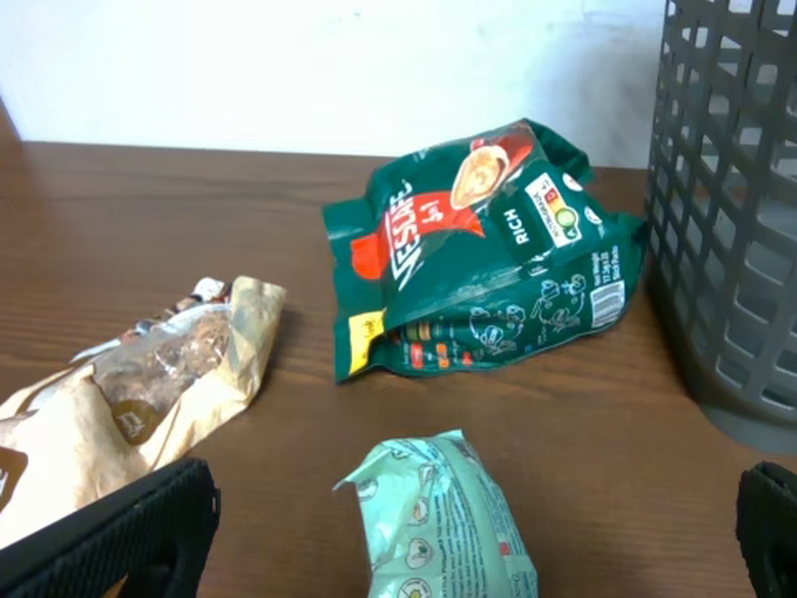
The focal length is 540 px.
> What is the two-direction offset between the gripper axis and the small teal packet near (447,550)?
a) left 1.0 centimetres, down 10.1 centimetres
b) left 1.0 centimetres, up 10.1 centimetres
a)
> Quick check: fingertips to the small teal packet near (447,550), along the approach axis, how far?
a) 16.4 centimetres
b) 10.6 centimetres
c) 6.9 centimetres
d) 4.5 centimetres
c)
